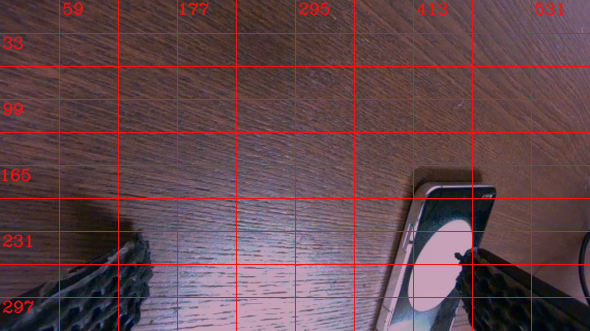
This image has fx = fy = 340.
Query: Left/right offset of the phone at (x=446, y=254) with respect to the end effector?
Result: About 76 mm right, I think.
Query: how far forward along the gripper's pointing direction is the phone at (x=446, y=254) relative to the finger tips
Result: The phone at (x=446, y=254) is 71 mm ahead.
